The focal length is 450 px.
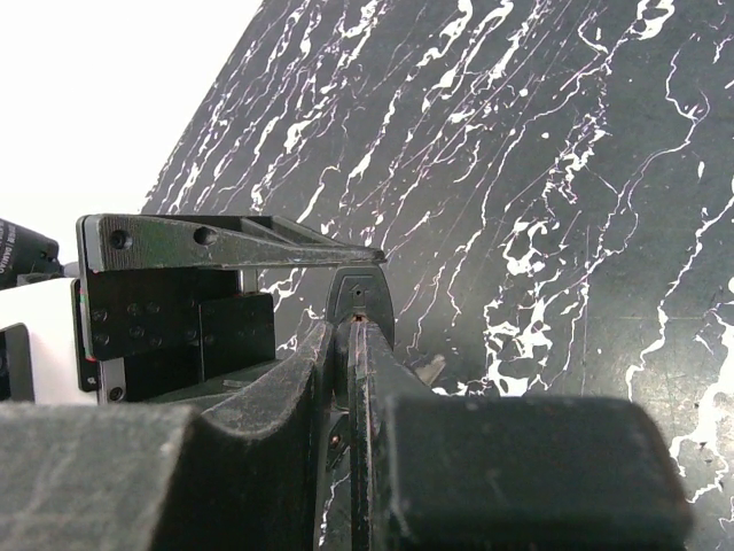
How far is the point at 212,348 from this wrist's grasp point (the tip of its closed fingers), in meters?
0.109

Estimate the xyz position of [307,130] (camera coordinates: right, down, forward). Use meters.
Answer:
(-0.066, -0.165, 0.499)

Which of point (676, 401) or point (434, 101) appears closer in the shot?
point (676, 401)

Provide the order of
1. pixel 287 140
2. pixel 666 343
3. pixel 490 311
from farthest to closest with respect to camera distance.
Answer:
pixel 287 140 → pixel 490 311 → pixel 666 343

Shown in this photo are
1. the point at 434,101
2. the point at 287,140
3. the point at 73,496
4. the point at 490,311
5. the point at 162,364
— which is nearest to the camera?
the point at 73,496

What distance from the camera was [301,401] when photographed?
0.080 metres

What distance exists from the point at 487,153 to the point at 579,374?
182 millimetres

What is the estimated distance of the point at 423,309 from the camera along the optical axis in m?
0.338

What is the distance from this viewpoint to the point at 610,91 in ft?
1.031

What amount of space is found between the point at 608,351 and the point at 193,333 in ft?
0.751

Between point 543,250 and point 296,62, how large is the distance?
1.372ft

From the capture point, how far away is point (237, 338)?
0.799 feet

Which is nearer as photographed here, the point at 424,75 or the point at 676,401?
the point at 676,401

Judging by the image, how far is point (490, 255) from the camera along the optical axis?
12.70 inches

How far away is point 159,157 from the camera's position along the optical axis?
688 millimetres

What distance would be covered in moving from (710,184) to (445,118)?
0.672ft

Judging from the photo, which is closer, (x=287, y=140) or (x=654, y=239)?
(x=654, y=239)

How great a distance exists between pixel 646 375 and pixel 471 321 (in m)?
0.108

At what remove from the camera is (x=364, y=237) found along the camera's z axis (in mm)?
397

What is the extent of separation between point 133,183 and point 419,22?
47.8 cm

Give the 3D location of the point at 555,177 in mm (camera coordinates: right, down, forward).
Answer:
(132, -72, 315)

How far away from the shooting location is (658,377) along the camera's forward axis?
242 mm

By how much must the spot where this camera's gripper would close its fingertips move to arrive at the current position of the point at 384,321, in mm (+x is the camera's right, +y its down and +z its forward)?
(16, 2, 56)

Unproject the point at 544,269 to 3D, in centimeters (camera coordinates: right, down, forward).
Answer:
(11.7, -0.7, 29.7)

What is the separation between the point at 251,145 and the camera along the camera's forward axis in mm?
553

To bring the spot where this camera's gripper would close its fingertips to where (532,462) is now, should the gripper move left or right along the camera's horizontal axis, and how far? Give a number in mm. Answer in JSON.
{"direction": "right", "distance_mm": 20}

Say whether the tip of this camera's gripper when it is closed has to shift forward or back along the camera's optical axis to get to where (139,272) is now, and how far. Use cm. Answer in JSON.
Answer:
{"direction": "forward", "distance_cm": 4.8}
